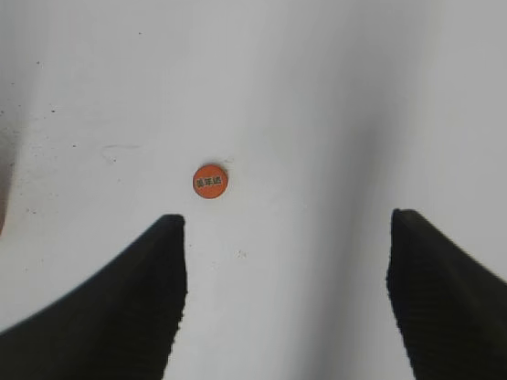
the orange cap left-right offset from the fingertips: left 6 cm
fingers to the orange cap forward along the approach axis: 24 cm
